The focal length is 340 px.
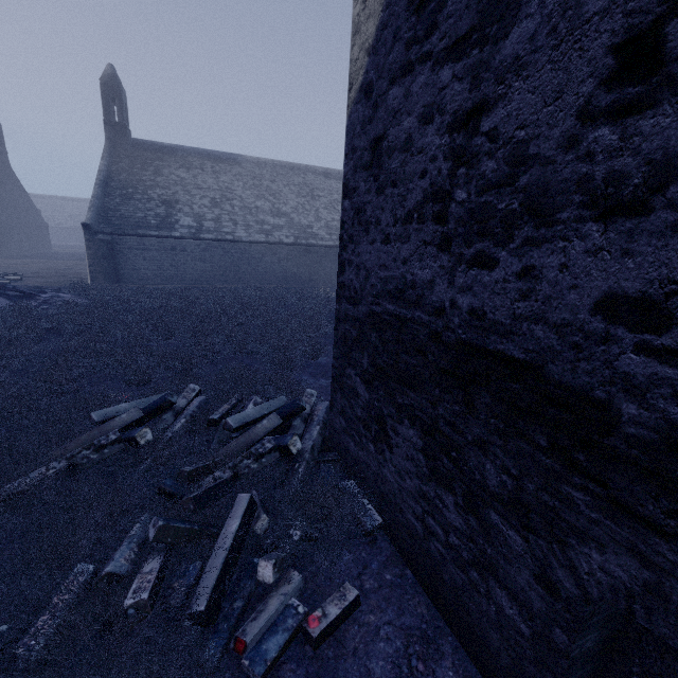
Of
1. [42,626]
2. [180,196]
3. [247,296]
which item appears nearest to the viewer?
[42,626]

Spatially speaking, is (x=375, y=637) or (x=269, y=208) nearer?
(x=375, y=637)

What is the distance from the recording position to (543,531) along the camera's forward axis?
1946 millimetres

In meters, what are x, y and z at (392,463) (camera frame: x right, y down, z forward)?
(0.54, 1.26, 3.44)

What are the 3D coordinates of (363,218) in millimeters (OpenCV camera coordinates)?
(271, -1311, 3695)

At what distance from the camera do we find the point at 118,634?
2346 millimetres

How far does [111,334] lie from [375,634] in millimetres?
9649

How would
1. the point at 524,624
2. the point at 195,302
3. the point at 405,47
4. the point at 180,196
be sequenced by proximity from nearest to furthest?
the point at 524,624, the point at 405,47, the point at 195,302, the point at 180,196

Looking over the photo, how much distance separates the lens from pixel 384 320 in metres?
3.40

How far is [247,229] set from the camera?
72.7 feet

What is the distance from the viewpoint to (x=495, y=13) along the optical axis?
2.01m

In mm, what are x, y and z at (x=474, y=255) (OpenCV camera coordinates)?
(897, -552, 2252)

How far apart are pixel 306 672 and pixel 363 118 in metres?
4.92

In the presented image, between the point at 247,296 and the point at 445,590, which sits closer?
the point at 445,590

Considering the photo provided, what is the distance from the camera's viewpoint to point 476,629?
2.53 m

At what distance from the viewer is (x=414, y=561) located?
126 inches

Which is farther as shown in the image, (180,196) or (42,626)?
(180,196)

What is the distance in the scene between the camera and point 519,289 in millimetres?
1960

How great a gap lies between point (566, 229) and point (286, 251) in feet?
73.5

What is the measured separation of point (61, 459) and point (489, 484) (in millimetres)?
4513

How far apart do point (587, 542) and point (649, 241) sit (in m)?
1.48

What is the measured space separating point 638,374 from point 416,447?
1.86 m

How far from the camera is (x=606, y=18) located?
148 centimetres
